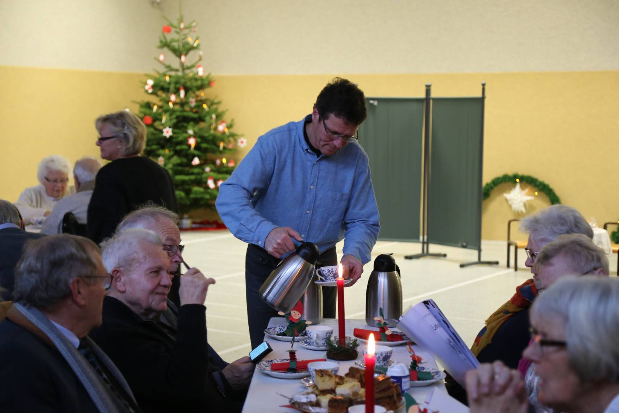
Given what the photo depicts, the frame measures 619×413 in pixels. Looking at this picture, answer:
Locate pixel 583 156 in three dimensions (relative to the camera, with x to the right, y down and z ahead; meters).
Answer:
(4.34, -0.80, 10.32)

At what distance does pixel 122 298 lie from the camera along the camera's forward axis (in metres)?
2.14

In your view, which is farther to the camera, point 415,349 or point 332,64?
point 332,64

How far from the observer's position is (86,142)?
11359 mm

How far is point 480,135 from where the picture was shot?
27.6 feet

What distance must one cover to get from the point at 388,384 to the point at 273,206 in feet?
4.73

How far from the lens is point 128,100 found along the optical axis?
38.9 feet

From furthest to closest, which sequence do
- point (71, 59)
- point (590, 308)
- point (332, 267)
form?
1. point (71, 59)
2. point (332, 267)
3. point (590, 308)

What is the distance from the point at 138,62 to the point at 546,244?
10.9 meters

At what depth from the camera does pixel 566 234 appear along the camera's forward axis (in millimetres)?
2395

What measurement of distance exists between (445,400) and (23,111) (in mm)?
10295

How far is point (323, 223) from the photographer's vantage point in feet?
9.91

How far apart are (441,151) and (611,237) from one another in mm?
2920

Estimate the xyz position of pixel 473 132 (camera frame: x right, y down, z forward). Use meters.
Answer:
(2.17, -0.98, 8.60)

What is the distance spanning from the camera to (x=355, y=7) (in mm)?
11273

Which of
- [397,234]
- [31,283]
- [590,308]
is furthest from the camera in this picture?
[397,234]

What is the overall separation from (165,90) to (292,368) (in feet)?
32.4

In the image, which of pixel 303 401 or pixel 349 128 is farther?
pixel 349 128

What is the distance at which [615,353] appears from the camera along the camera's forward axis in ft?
3.72

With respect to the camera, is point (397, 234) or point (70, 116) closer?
point (397, 234)

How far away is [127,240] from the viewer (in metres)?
2.18

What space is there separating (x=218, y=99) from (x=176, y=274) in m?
9.90

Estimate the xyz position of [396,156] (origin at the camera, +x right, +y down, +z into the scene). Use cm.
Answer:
(122, -71, 920)
